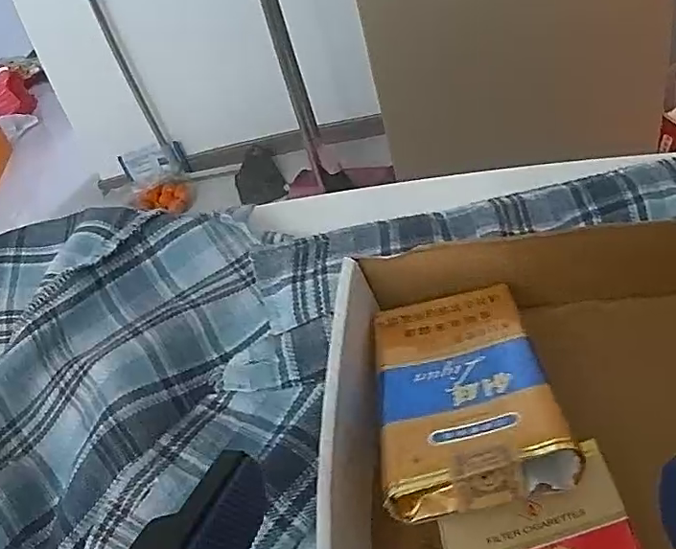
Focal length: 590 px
Distance of the surface at (431, 58) from camera < 46cm? Answer in JSON.
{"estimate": false}

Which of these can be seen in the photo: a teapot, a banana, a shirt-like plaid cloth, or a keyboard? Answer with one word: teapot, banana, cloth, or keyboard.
Cloth

Of the surface at (167, 480) and the surface at (52, 199), which one is farther from the camera? Answer in JSON.
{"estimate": "surface at (52, 199)"}

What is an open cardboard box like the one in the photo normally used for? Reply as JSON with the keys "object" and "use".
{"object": "cardboard box", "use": "holding and storing things"}

Is the surface at (329, 181) less than 70cm from the camera? Answer in JSON.
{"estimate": false}

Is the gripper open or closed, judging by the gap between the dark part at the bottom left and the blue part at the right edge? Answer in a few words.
It looks open

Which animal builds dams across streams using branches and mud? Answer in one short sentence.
Beavers build dams across streams using branches and mud.

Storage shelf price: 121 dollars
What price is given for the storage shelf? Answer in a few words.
121 dollars

Who is nearer to the camera, the gold-and-blue soft packet near (468, 400) or the surface at (493, 217)? Answer in JSON.
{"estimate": "gold-and-blue soft packet near (468, 400)"}

